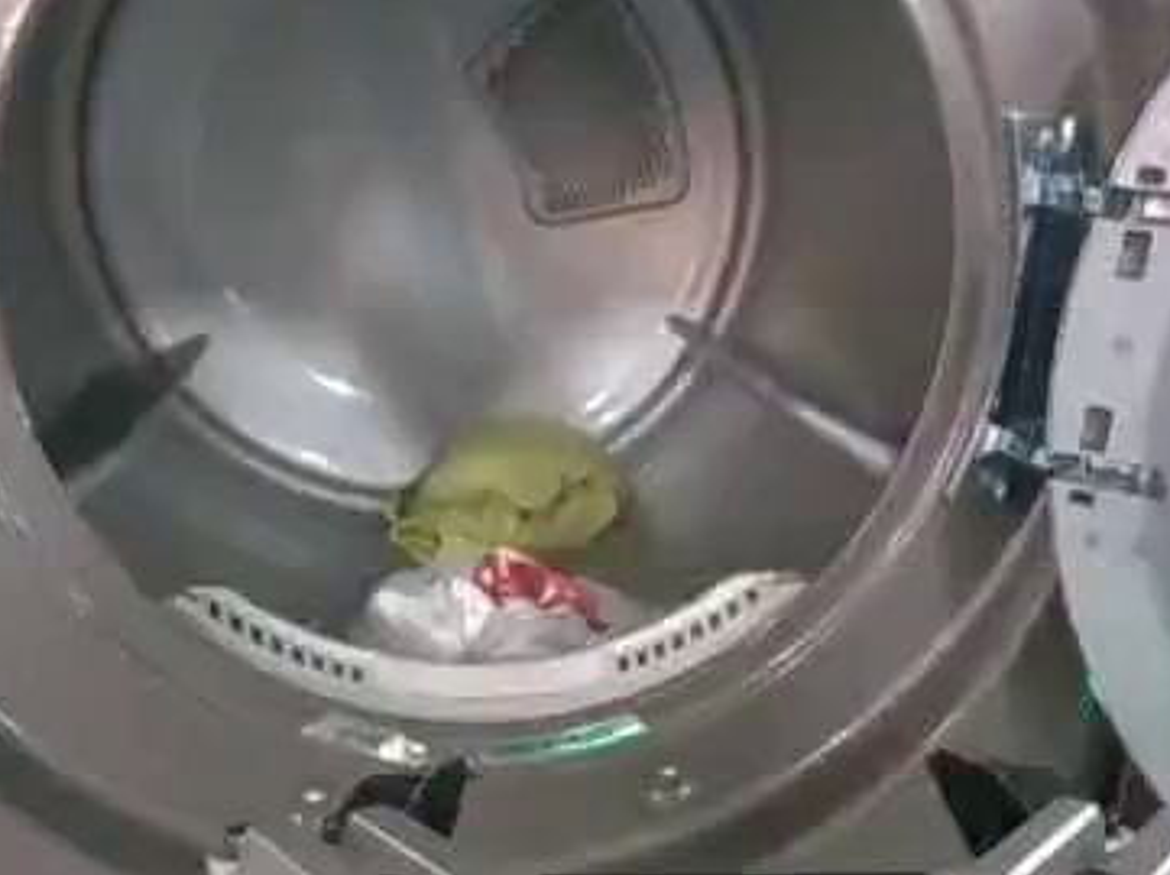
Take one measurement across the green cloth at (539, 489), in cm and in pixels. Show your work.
True size ≈ 2.7 cm
Endpoints: (395, 500), (621, 483)
Size in pixels = √((621 − 395)² + (500 − 483)²) = 227 px
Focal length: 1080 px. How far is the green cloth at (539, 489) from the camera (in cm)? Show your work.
Depth = focal length × true size / size in pixels = 1080 × 2.7 / 227 = 12.8 cm
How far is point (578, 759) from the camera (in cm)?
6.6
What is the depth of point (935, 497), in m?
0.065
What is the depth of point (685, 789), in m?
0.066
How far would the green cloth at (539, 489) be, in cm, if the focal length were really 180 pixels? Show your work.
Depth = focal length × true size / size in pixels = 180 × 2.7 / 227 = 2.1 cm
